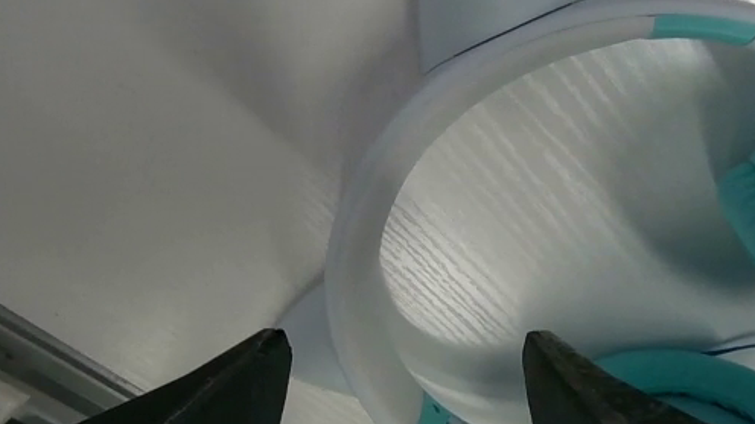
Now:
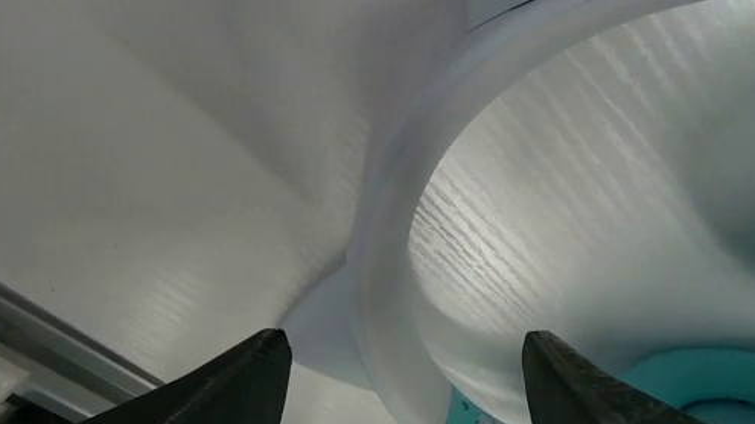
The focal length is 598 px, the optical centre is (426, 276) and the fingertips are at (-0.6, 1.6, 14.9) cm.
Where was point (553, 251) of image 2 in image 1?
[508, 264]
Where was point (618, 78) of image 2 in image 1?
[551, 110]
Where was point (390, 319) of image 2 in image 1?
[366, 325]
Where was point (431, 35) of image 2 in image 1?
[392, 79]
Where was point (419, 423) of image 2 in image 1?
[394, 422]
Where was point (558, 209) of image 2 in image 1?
[509, 226]
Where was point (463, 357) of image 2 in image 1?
[432, 365]
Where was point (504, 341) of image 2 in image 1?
[469, 349]
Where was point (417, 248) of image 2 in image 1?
[388, 265]
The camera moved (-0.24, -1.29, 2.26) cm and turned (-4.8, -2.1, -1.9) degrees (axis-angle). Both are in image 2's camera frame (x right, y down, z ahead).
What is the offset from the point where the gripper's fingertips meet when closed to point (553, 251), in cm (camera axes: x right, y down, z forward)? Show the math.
Match in image 1: (508, 264)
Lens distortion: small
Without the rotation = (508, 264) rotated by (4.8, 2.1, 1.9) degrees = (532, 217)
Shift in y = 217 − 251 = -34 px
Pixels from centre = 217 − 276 = -59 px
Depth = (focal length × move down − pixels from centre × move ahead) ÷ shift = (598 × (-1.29) − (-59) × 2.26) ÷ (-34) = (-771.42 − (-133.34)) ÷ (-34) = -638.08 ÷ (-34) = 18.8 cm
Right of the camera = (x − centre x) × depth ÷ focal length = (553 − 426) × 18.8 ÷ 598 = 4.0 cm
Down from the camera = (y − centre y) × depth ÷ focal length = (251 − 276) × 18.8 ÷ 598 = -0.8 cm
Offset = (right, down, depth) − fingertips = (4.0, -0.8, 18.8) − (-0.6, 1.6, 14.9) = (4.6, -2.4, 3.9) cm
Would closing now pinch that exact spot? no
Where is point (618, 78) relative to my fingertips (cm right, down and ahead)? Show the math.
Match in image 1: (551, 110)
Lens distortion: small
Without the rotation = (551, 110) rotated by (4.8, 2.1, 1.9) degrees = (584, 58)
Shift in x = 584 − 618 = -34 px
Pixels from centre = 584 − 426 = 158 px
Depth = (focal length × move right − pixels from centre × move ahead) ÷ shift = (598 × (-0.24) − 158 × 2.26) ÷ (-34) = (-143.52 − 357.08) ÷ (-34) = -500.6 ÷ (-34) = 14.7 cm
Right of the camera = (x − centre x) × depth ÷ focal length = (618 − 426) × 14.7 ÷ 598 = 4.7 cm
Down from the camera = (y − centre y) × depth ÷ focal length = (78 − 276) × 14.7 ÷ 598 = -4.9 cm
Offset = (right, down, depth) − fingertips = (4.7, -4.9, 14.7) − (-0.6, 1.6, 14.9) = (5.3, -6.5, -0.2) cm
Would closing now pinch that exact spot? no
